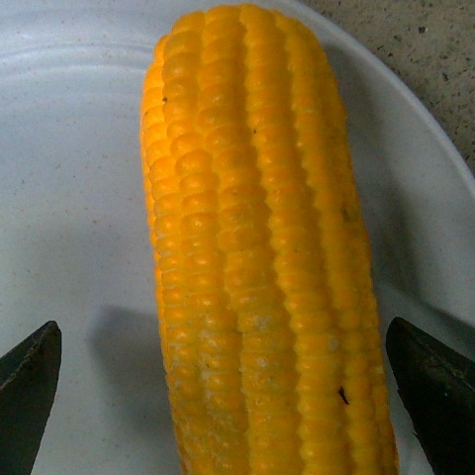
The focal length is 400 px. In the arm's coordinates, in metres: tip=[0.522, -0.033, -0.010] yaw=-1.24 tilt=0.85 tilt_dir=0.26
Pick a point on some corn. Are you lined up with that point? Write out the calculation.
Corn: at (267, 307)
Where the gripper would land if lowered straight down: (221, 330)
Error right in the picture ≈ 0.003 m
Error up in the picture ≈ 0.001 m
Picture right, in the arm's axes = (cos(yaw), sin(yaw)) = (cos(-1.24), sin(-1.24)) = (0.325, -0.946)
Picture up, in the arm's axes = (-sin(yaw), cos(yaw)) = (0.946, 0.325)
Move = error right × picture right + error up × picture up = 0.003 × (0.325, -0.946) + 0.001 × (0.946, 0.325) = (0.002, -0.003) m
New position = tip + move = (0.522, -0.033) + (0.002, -0.003) = (0.524, -0.036) m
Distance to move = √(0.002² + (-0.003)²) = 0.004 m
Lined up (within 0.02 m)? 0.004 < 0.02, so yes
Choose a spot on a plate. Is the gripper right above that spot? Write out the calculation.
Plate: at (10, 222)
Where the gripper would land if lowered straight down: (221, 330)
Error right in the picture ≈ -0.062 m
Error up in the picture ≈ 0.032 m
Picture right, in the arm's axes = (cos(yaw), sin(yaw)) = (cos(-1.24), sin(-1.24)) = (0.325, -0.946)
Picture up, in the arm's axes = (-sin(yaw), cos(yaw)) = (0.946, 0.325)
Move = error right × picture right + error up × picture up = -0.062 × (0.325, -0.946) + 0.032 × (0.946, 0.325) = (0.010, 0.069) m
New position = tip + move = (0.522, -0.033) + (0.010, 0.069) = (0.532, 0.036) m
Distance to move = √(0.010² + 0.069²) = 0.070 m
Lined up (within 0.02 m)? 0.070 ≥ 0.02, so no
